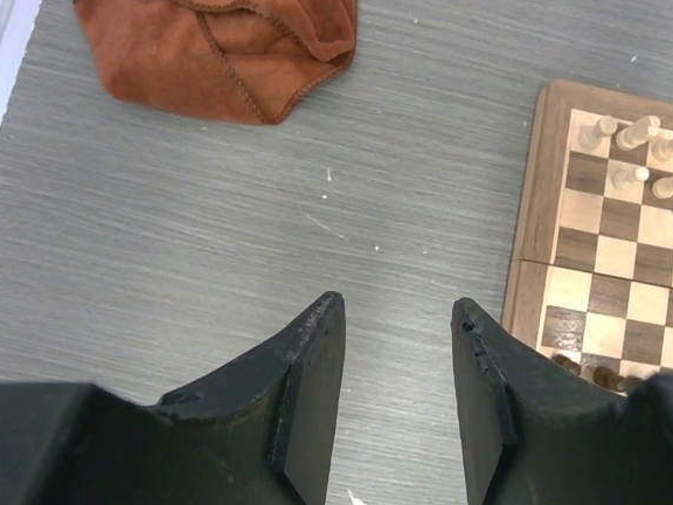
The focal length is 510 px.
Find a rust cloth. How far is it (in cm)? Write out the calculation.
Position in the image: (224, 35)
Opposite edges: (89, 45), (355, 45)
Span in pixels = 355 - 89 = 266 px
Actual span ≈ 19.6 cm
Distance = focal length × actual span / span in pixels = 510 × 19.6 / 266 = 37.6 cm
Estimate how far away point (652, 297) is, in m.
0.38
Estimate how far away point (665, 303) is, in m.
0.38
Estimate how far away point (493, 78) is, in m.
0.41
